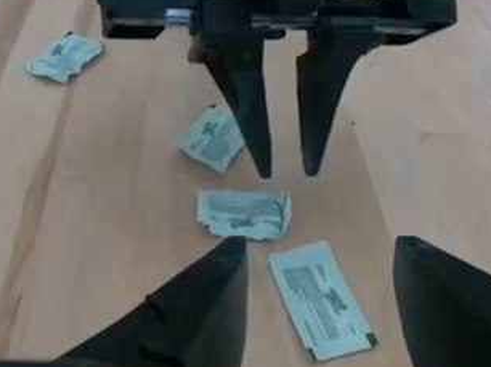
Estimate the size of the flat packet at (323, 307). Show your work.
Actual size ≈ 6.0 cm
Opposite edges: (298, 248), (344, 356)
Size in pixels = √((344 − 298)² + (356 − 248)²) = 117 px
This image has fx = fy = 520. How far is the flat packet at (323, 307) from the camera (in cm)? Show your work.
Distance = focal length × actual size ÷ size in pixels = 520 × 6.0 ÷ 117 = 26.7 cm
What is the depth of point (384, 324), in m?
0.25
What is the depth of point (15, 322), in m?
0.22
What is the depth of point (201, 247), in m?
0.26
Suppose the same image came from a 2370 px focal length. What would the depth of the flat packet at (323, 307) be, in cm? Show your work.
Distance = focal length × actual size ÷ size in pixels = 2370 × 6.0 ÷ 117 = 121.5 cm
